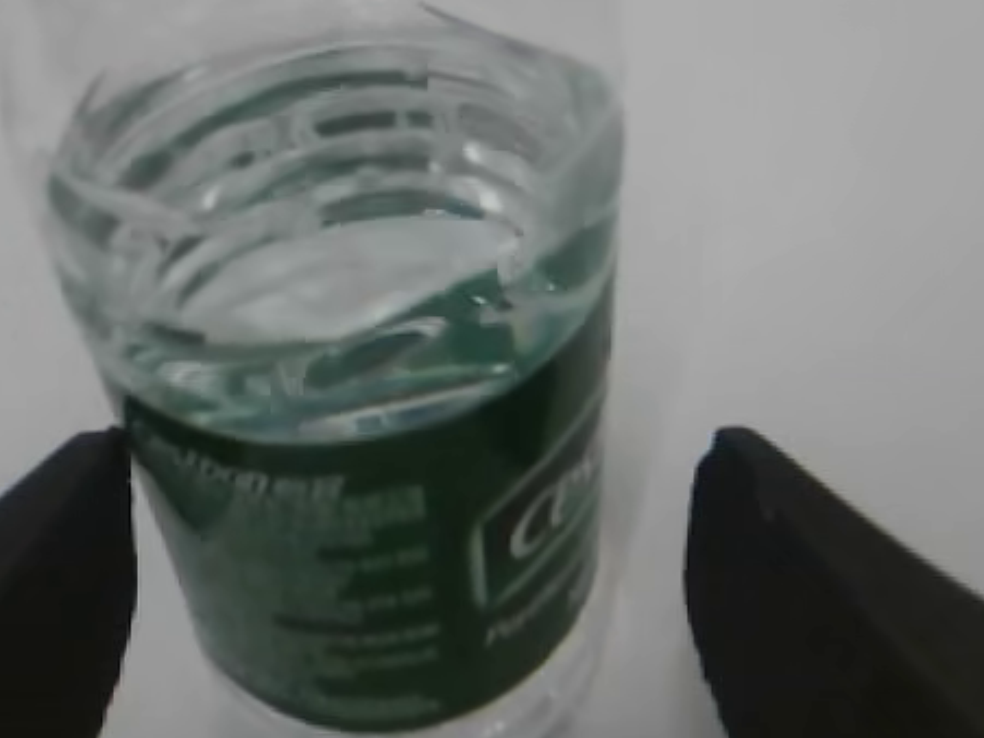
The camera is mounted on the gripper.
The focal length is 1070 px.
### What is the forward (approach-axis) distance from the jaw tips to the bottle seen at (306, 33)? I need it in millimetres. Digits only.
224

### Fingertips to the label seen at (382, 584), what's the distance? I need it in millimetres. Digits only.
13

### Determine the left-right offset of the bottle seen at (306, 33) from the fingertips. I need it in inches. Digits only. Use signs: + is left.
+1.0

